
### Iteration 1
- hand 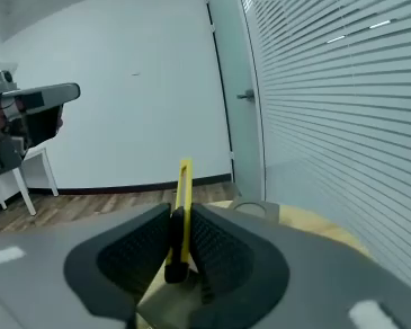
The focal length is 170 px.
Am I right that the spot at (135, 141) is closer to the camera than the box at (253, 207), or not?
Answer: No
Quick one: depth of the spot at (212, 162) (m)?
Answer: Maybe 1.99 m.

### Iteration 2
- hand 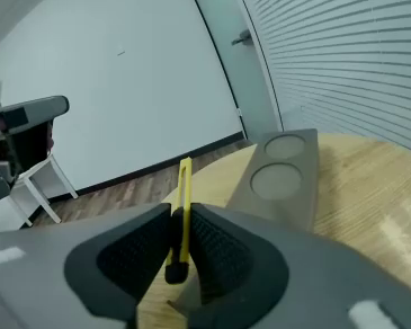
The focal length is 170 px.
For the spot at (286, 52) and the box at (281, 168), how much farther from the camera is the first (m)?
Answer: By about 0.25 m.
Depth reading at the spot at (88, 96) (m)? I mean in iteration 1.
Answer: Estimated at 1.60 m.
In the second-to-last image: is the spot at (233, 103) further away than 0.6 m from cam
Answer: Yes
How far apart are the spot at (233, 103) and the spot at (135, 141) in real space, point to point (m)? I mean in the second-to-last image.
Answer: 1.18 m or so.
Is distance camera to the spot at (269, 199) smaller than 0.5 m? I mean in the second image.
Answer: Yes
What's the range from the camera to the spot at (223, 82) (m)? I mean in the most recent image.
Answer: The camera is 1.60 m from the spot at (223, 82).
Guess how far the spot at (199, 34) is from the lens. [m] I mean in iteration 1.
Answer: Close to 1.42 m.
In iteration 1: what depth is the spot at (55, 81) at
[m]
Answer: The depth is 1.49 m.
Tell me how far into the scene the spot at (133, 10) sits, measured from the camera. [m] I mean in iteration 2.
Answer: Looks like 1.11 m.
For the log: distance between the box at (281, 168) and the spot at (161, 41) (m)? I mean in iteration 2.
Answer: Around 1.66 m.
